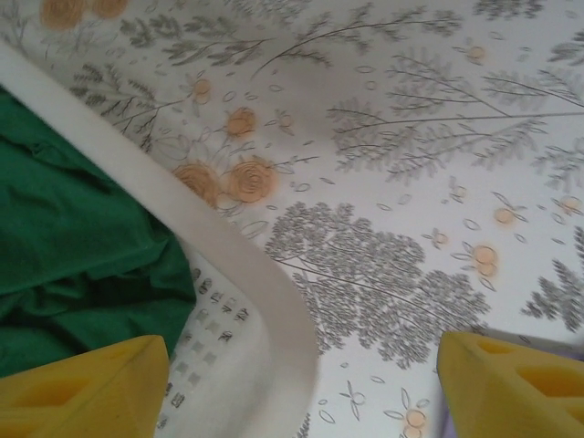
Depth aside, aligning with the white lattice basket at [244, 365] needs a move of 3.3 centimeters left and 9.8 centimeters down.
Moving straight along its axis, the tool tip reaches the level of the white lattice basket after 8.2 centimeters.
